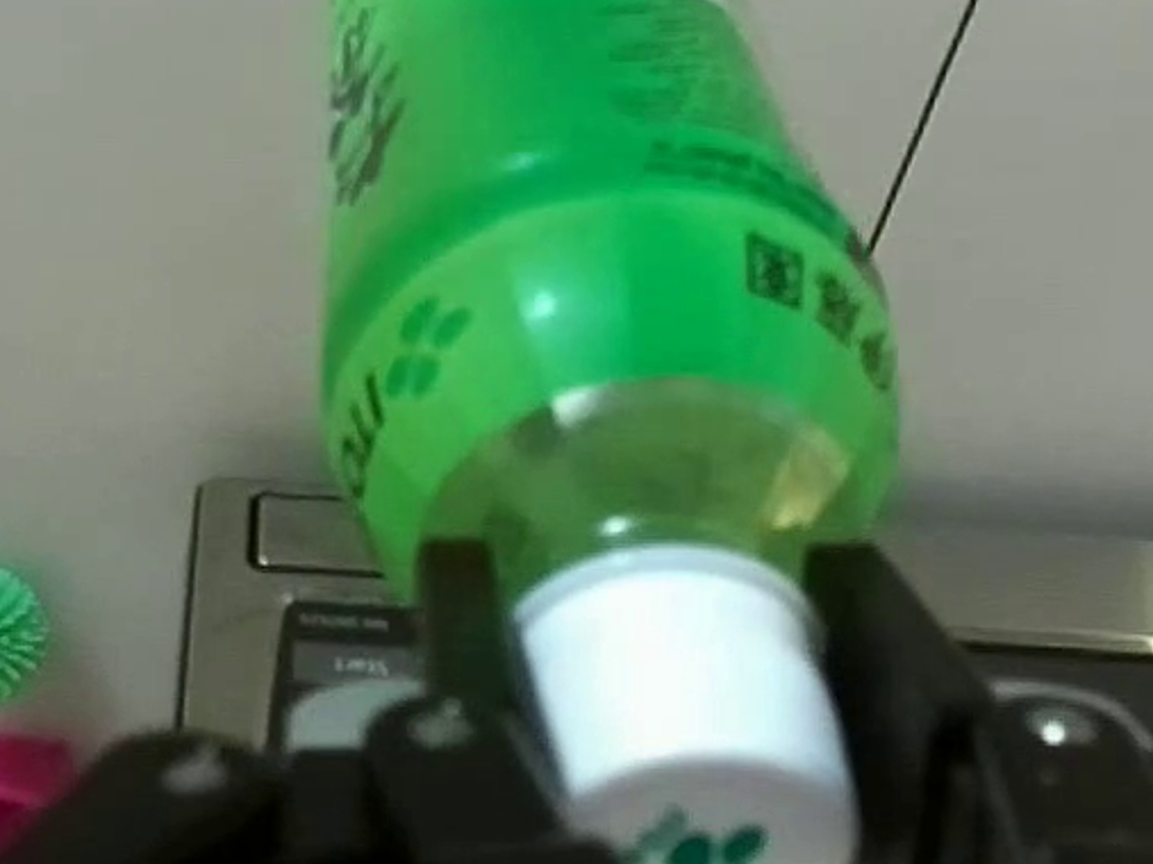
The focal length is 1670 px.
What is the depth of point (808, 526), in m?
0.170
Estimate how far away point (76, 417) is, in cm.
42.4
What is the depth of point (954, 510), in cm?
44.6
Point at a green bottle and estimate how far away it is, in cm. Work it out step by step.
Position in the image: (610, 355)
Edges: (324, 345), (892, 345)
Size in the image = 892 − 324 = 568 px
Actual size ≈ 6.3 cm
Depth = focal length × actual size ÷ size in the image = 1670 × 6.3 ÷ 568 = 18.5 cm
